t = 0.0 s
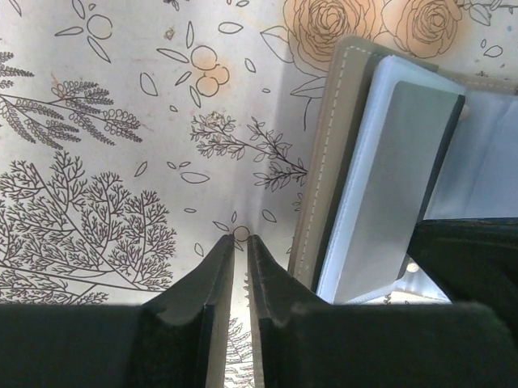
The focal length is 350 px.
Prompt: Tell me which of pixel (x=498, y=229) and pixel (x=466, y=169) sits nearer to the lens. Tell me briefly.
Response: Pixel (x=498, y=229).

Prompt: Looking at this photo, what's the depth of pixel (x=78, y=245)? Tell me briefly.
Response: Roughly 13.8 centimeters from the viewpoint.

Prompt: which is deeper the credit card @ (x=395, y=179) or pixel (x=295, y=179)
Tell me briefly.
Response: pixel (x=295, y=179)

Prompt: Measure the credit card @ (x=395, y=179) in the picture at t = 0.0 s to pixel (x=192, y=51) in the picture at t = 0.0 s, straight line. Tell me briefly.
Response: About 8.8 centimeters.

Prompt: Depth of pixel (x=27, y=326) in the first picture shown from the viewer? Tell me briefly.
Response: Roughly 3.1 centimeters from the viewpoint.

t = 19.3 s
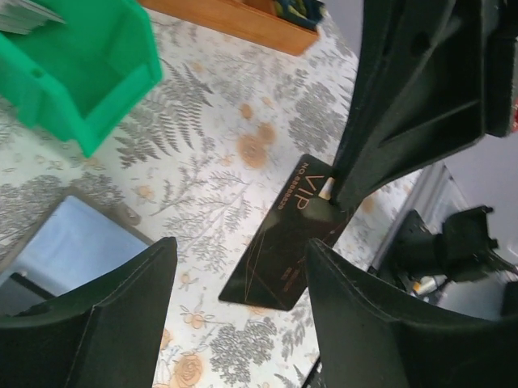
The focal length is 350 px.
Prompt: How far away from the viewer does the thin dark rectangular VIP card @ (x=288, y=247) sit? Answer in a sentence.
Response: The thin dark rectangular VIP card @ (x=288, y=247) sits about 16.6 centimeters away.

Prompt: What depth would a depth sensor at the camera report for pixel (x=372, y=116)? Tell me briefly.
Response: Roughly 15.9 centimeters.

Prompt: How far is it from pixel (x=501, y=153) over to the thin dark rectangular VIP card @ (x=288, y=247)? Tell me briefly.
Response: ~69.7 centimeters

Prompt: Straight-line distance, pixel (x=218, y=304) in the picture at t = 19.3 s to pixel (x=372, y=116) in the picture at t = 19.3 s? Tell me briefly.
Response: approx 25.5 centimeters

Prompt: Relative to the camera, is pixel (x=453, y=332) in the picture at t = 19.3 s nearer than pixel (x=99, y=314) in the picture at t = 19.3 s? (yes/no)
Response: yes

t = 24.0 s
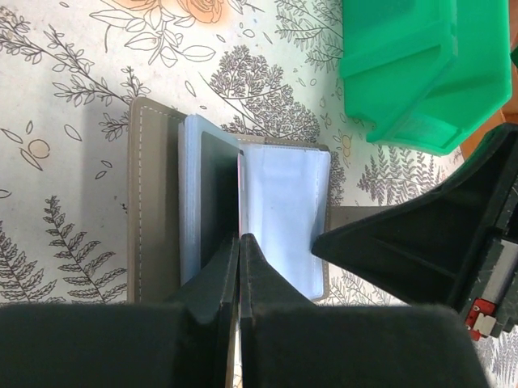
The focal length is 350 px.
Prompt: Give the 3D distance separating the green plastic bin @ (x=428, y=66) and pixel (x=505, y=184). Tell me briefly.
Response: About 8.8 centimeters.

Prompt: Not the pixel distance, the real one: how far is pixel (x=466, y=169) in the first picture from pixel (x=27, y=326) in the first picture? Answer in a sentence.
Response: It comes to 17.2 centimeters.

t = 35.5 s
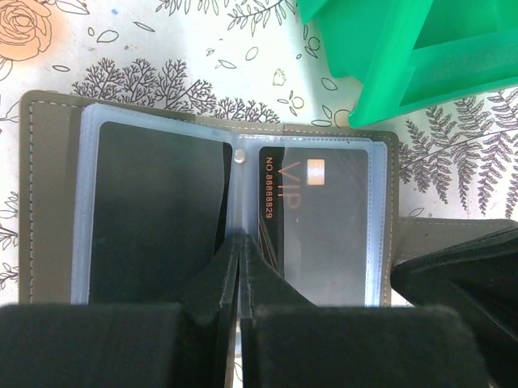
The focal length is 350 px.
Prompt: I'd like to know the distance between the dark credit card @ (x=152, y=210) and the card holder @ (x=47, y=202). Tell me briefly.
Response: Somewhere around 4.2 centimeters.

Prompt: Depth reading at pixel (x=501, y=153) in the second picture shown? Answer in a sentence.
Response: I'd say 68.4 centimeters.

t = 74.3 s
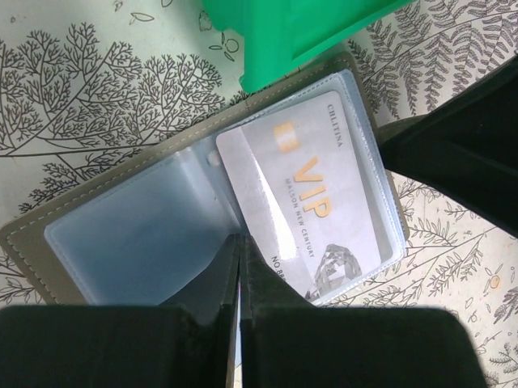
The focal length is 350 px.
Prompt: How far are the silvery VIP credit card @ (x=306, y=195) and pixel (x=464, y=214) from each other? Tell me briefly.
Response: Approximately 12.1 centimeters.

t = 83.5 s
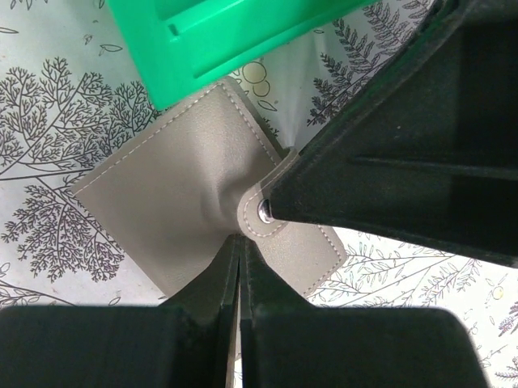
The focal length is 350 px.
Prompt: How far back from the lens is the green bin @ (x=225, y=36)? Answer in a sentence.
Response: I'd say 11.1 centimeters.

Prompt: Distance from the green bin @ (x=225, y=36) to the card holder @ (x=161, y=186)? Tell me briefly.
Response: Close to 5.9 centimeters.

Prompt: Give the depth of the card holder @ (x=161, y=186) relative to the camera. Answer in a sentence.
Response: I'd say 13.4 centimeters.

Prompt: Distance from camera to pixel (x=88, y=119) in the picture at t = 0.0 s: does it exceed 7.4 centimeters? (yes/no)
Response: yes

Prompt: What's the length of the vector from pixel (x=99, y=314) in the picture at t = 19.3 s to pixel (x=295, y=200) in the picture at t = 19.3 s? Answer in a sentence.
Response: The distance is about 10.6 centimeters.

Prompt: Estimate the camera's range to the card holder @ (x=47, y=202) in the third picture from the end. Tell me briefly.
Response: 13.0 centimeters.

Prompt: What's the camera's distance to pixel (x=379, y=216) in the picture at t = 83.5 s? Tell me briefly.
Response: 11.2 centimeters, roughly.

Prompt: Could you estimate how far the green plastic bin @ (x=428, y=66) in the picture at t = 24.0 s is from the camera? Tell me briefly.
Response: 21.1 centimeters, roughly.

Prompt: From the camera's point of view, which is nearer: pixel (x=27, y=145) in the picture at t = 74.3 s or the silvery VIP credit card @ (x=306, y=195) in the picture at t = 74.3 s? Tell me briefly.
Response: Pixel (x=27, y=145) in the picture at t = 74.3 s, I think.

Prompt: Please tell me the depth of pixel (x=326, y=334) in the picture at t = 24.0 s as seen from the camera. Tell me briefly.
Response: Roughly 3.2 centimeters.

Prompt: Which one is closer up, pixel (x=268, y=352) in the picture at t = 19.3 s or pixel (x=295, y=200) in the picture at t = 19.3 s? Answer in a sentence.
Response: Pixel (x=295, y=200) in the picture at t = 19.3 s sits closer.

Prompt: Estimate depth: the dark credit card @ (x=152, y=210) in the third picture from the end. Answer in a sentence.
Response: The depth is 12.9 centimeters.

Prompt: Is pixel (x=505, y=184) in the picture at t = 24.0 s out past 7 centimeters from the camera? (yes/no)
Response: yes

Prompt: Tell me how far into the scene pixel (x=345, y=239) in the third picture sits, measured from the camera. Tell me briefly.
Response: About 20.6 centimeters.

